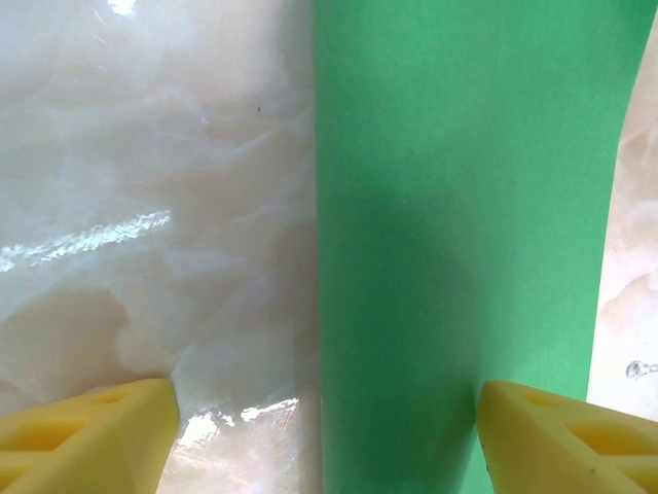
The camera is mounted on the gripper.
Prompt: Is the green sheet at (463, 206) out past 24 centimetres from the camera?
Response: nope

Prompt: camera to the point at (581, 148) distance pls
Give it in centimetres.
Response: 10.1

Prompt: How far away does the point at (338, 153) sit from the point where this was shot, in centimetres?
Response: 8.6

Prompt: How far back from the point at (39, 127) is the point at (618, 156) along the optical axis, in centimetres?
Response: 3.1

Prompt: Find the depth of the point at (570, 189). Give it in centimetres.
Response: 10.3

